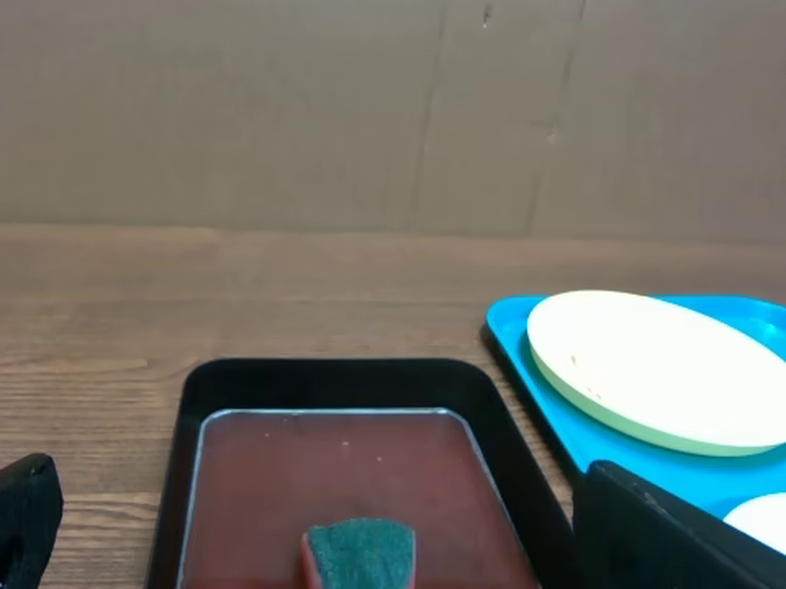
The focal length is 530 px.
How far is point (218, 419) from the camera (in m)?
0.337
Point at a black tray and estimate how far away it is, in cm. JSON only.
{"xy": [228, 383], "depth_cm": 33.4}
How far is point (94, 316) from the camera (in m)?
0.442
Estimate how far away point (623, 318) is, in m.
0.465
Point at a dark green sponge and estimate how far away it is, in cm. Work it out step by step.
Position in the image: (359, 553)
Edge pixels: (305, 553), (415, 553)
Apparent size = 415 - 305 = 110 px
Physical size ≈ 4.9 cm
Distance from the camera = focal length * physical size / apparent size = 530 * 4.9 / 110 = 23.6 cm
